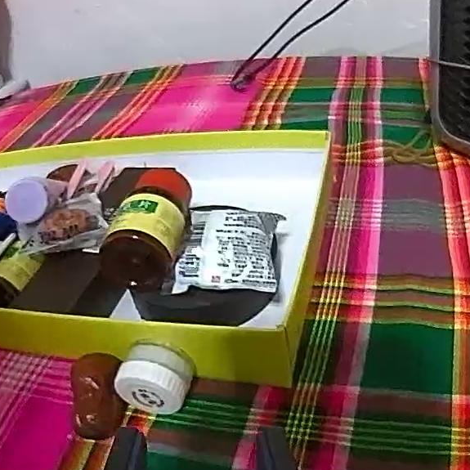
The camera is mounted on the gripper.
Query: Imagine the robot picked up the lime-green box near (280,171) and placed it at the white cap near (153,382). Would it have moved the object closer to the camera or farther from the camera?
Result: Closer.
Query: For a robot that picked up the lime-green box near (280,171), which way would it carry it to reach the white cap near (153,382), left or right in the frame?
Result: Left.
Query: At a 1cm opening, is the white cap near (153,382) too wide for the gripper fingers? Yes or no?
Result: Yes.
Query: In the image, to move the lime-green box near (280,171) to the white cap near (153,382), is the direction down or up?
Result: Down.
